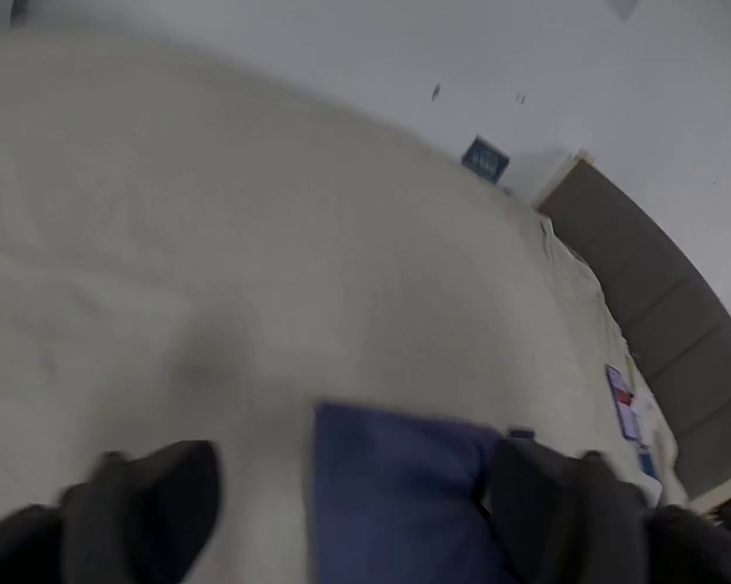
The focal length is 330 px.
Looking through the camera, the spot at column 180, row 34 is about 72 centimetres away.
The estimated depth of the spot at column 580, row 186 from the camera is 99 centimetres.
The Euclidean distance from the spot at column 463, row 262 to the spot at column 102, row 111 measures 58 centimetres.
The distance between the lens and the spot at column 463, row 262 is 51 centimetres.
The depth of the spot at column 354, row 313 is 31 centimetres.
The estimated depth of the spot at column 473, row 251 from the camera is 56 centimetres.
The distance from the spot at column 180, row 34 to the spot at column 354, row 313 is 108 centimetres.
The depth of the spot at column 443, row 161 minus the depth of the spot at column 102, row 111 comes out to 61 centimetres.
